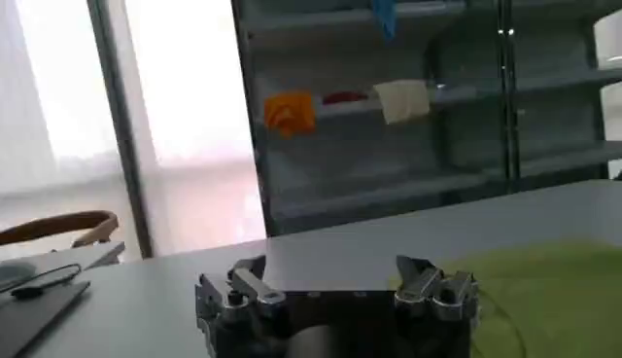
- How far from the camera would you say the spot at (17, 166) is? Answer in a sentence.
- It's about 1.66 m away.
- Tell me the distance between the spot at (218, 61) and the spot at (98, 138). Tell me briefly.
- Straight line: 0.76 m.
- Estimate depth: the spot at (218, 61). Tell me briefly.
- 1.69 m or so.
- Report the depth value at the spot at (467, 47). Answer in a sentence.
- Its depth is about 1.34 m.
- Which object, the spot at (125, 176) or the spot at (372, 182), has more distance to the camera? Answer in a sentence.
- The spot at (125, 176) is further away.
- Find the distance between the spot at (568, 124) and the camera. Tell me briefly.
- 1.78 m, roughly.
- The spot at (98, 138) closer than 0.7 m to the lens? Return a boolean.
- False
- How long would a straight line from the spot at (17, 166) to the spot at (125, 176) be? Tell me briefly.
- roughly 0.55 m
